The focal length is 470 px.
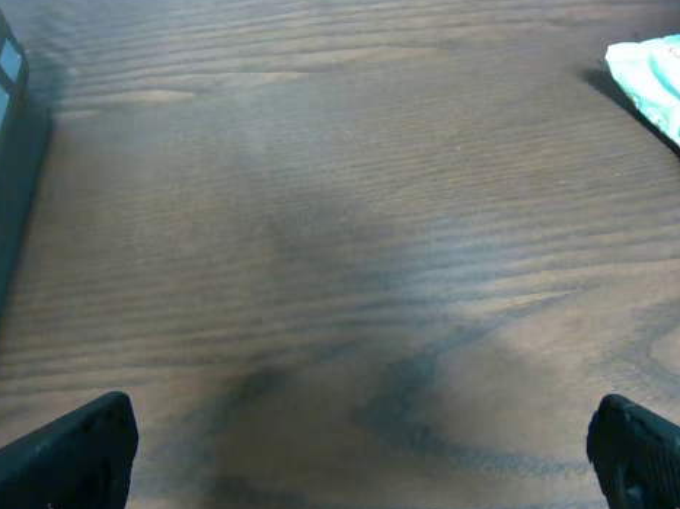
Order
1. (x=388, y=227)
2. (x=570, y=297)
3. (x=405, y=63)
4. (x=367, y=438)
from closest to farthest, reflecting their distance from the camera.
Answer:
(x=367, y=438)
(x=570, y=297)
(x=388, y=227)
(x=405, y=63)

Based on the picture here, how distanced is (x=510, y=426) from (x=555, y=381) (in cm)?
2.9

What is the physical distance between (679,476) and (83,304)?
24.0 cm

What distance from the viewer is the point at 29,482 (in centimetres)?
6.8

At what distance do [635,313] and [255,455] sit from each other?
7.08 inches

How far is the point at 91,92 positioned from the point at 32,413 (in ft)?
0.65

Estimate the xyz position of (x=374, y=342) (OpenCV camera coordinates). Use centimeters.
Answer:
(1.6, 4.0, 21.4)

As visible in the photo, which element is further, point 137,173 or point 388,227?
point 137,173

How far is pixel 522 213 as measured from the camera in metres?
0.24

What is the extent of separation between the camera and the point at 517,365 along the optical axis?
204 millimetres

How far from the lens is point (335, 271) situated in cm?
23.2

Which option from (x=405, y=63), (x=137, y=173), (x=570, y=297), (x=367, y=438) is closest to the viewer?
(x=367, y=438)

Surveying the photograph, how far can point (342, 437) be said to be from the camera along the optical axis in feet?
0.64

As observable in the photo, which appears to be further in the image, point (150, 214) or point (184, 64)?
point (184, 64)

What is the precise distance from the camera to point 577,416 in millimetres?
192

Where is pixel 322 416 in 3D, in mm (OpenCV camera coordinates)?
(-7, 69, 200)

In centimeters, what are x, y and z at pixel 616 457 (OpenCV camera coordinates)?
(5.1, 3.7, 8.4)

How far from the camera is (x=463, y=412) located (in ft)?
0.64

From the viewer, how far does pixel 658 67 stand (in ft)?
0.81

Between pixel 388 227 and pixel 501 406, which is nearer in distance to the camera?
pixel 501 406

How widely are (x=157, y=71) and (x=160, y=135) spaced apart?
0.06 meters

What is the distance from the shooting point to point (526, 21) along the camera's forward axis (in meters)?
0.31

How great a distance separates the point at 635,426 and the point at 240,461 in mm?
157
